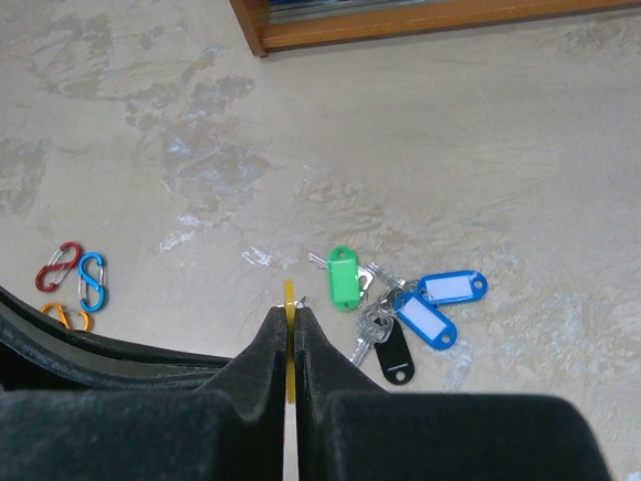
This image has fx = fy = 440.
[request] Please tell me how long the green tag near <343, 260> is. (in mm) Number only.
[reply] 49
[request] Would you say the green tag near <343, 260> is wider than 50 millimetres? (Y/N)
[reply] N
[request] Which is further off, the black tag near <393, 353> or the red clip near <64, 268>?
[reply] red clip
